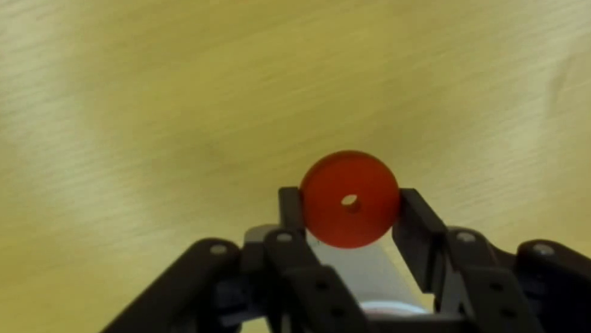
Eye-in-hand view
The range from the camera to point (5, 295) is 31.3 cm.
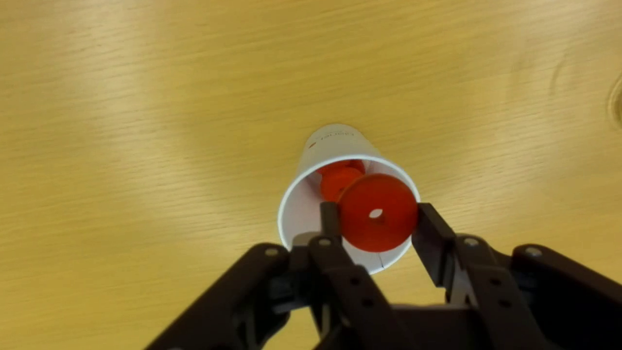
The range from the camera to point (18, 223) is 34.4 cm.
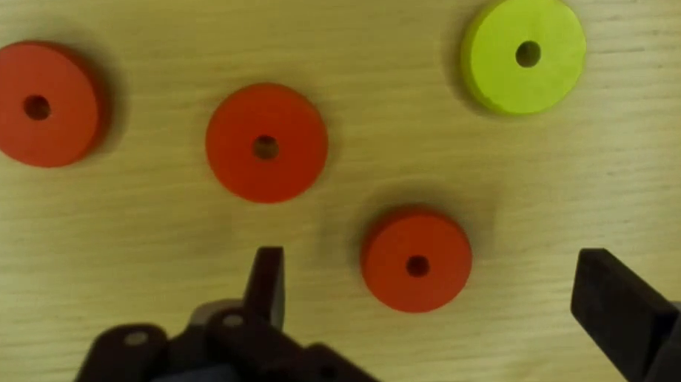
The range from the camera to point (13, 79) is 15.4 cm.
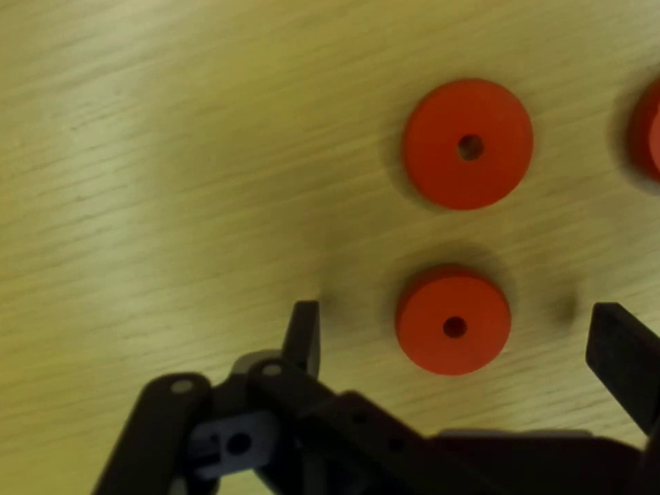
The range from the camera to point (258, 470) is 11.7 cm.
